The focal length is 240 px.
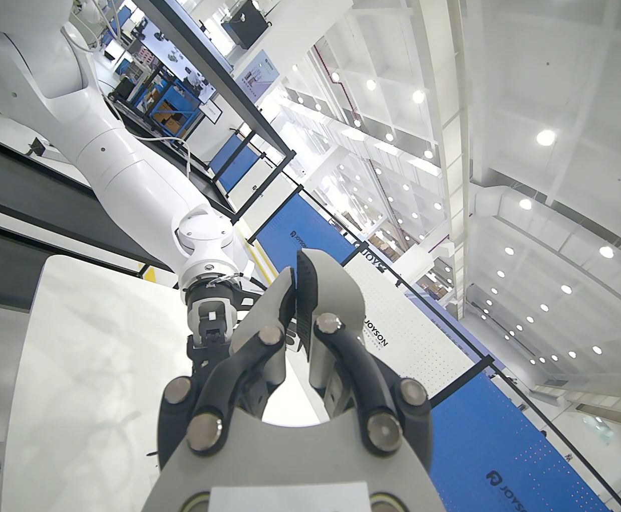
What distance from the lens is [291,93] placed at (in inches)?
173.93

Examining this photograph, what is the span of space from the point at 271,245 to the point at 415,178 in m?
2.60

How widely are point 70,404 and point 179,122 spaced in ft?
8.25

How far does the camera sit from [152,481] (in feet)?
0.93

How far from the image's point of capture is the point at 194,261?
299 millimetres

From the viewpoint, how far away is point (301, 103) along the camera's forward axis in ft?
14.68

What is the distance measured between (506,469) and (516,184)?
3.04 meters

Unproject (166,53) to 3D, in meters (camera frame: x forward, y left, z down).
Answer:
(1.764, 1.163, -1.623)

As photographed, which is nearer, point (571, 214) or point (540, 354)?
point (571, 214)

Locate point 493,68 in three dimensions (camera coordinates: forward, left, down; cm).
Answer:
(209.7, -173.9, -177.0)

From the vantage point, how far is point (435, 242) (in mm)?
3727

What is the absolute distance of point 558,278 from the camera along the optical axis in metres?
3.13

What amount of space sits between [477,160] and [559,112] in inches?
41.60

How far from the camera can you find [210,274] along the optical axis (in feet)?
0.96

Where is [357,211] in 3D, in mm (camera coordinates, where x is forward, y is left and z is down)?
(4908, -939, -914)

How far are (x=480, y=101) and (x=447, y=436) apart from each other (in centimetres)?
302.8

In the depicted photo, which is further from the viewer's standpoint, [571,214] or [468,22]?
[571,214]

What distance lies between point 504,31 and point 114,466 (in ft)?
10.57

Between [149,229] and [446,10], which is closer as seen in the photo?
[149,229]

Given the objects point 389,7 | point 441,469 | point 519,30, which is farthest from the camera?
point 389,7

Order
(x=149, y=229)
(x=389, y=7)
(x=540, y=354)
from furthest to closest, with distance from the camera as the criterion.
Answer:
(x=540, y=354) → (x=389, y=7) → (x=149, y=229)

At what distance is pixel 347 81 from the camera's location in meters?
3.48

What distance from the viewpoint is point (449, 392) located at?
1111 millimetres
